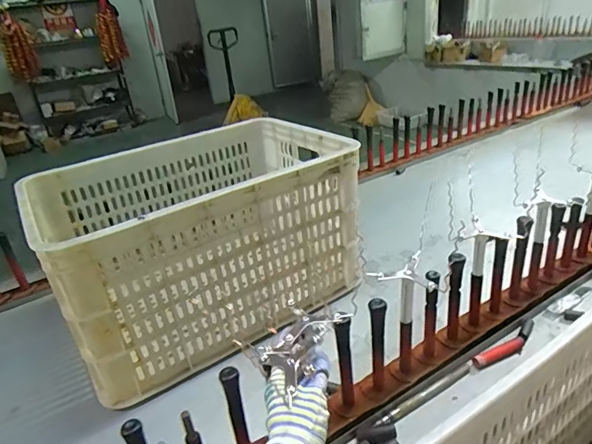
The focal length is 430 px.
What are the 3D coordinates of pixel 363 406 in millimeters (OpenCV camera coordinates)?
(91, 249, 587)

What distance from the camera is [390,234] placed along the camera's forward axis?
1424 mm

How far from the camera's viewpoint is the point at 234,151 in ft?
3.33

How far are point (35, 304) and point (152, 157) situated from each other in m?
0.44

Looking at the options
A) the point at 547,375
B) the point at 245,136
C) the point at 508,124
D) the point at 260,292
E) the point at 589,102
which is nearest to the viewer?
the point at 547,375

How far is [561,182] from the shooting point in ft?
4.21

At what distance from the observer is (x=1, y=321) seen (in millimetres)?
928

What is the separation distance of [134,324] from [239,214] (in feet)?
0.73

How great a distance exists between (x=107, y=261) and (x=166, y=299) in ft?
0.36

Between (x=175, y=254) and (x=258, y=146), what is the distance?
0.49m

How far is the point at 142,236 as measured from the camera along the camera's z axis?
584 millimetres

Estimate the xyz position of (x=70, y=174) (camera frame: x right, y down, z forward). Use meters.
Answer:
(-0.441, -0.093, 0.835)

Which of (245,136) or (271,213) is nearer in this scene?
(271,213)

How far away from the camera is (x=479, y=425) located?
1.560 ft

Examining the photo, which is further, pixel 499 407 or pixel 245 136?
pixel 245 136

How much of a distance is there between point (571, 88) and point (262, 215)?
76.45 inches

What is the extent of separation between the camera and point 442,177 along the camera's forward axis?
1457 mm

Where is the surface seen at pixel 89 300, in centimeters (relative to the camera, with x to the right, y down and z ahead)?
(-28.8, 10.9, 59.8)

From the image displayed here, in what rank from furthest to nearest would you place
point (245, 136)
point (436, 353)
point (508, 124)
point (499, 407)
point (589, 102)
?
1. point (589, 102)
2. point (508, 124)
3. point (245, 136)
4. point (436, 353)
5. point (499, 407)

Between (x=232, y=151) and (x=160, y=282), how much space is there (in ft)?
1.53

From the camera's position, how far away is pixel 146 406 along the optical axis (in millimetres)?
659

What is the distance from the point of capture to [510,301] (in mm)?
751
